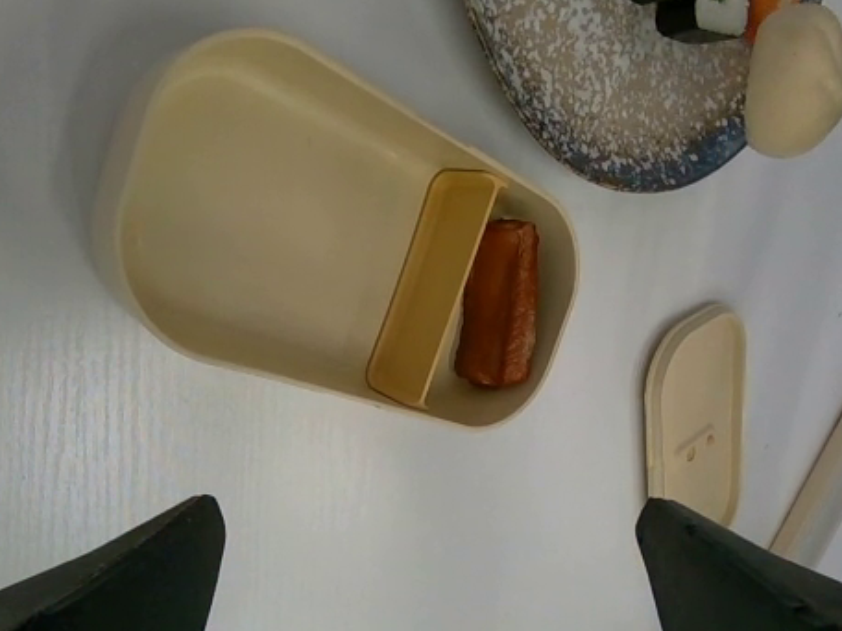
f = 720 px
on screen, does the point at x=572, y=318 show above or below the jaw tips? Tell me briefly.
In the picture, the point at x=572, y=318 is above the jaw tips.
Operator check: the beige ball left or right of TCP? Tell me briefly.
Easy: right.
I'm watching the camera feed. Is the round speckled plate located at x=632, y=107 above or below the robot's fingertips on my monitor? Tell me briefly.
In the 2D image, the round speckled plate located at x=632, y=107 is above the robot's fingertips.
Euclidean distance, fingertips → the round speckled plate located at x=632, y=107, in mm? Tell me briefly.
My estimate: 282 mm.
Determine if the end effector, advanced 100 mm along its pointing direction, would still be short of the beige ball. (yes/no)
Yes
